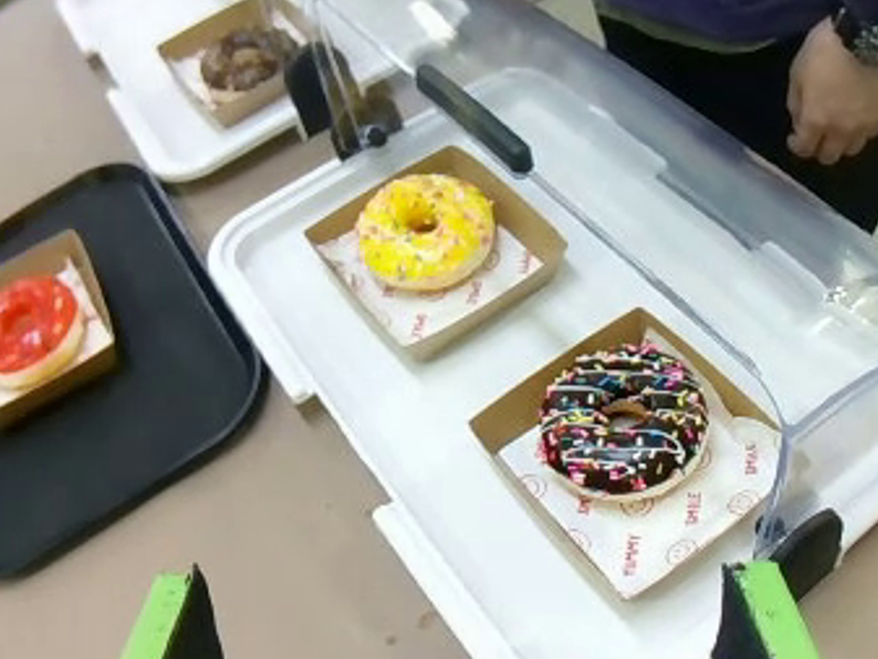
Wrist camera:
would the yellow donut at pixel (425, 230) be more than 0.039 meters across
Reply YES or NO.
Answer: YES
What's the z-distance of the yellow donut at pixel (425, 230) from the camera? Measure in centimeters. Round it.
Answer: 64 centimeters
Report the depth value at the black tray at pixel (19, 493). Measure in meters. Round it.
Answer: 0.57 meters
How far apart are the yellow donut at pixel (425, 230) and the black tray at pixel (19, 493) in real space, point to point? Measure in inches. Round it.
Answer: 13 inches
